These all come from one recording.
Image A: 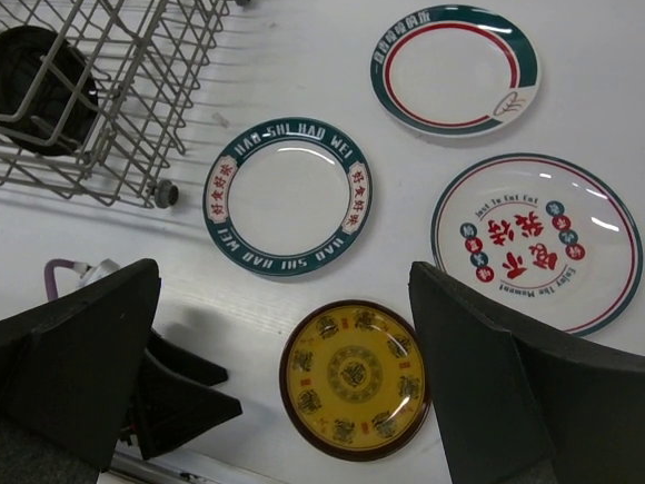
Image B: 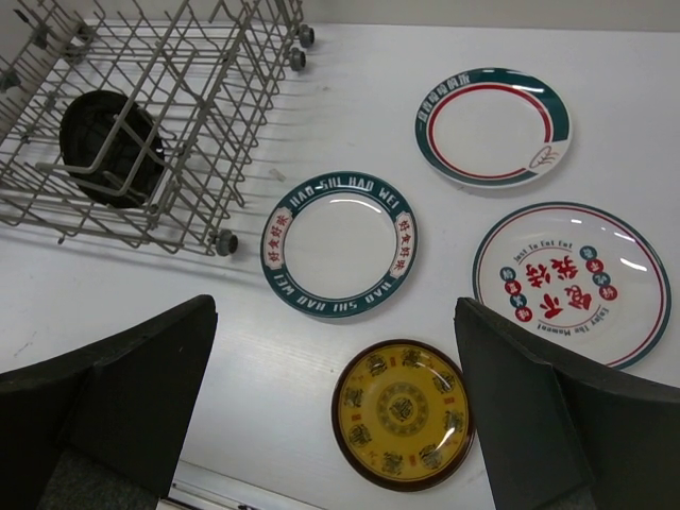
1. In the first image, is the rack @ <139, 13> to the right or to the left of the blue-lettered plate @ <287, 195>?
Left.
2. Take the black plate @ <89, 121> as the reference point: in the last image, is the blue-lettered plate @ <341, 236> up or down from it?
Down.
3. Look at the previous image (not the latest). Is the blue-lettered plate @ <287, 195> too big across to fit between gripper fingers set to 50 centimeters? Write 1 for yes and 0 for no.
0
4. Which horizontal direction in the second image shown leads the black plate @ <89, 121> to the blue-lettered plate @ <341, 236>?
Right.
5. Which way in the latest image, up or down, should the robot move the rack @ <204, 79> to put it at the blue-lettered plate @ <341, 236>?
Down.
